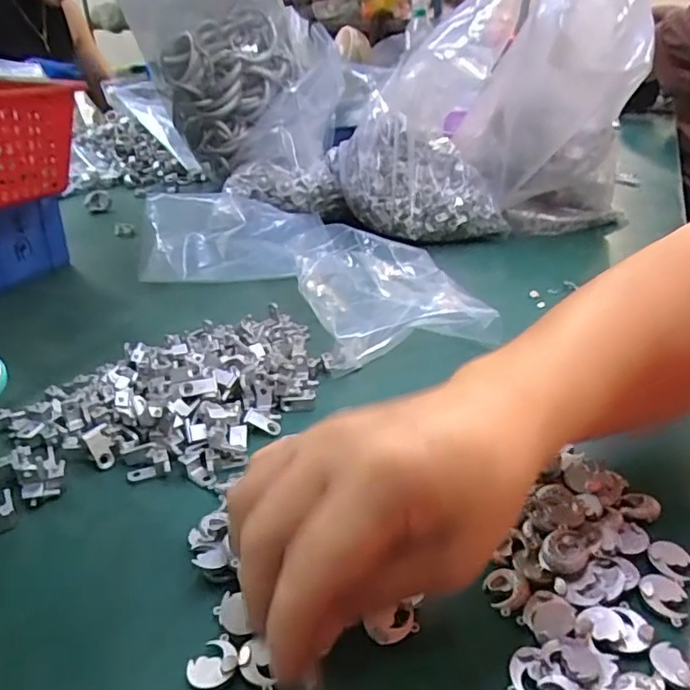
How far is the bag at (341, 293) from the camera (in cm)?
53.7
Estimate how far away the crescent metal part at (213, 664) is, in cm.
23.0
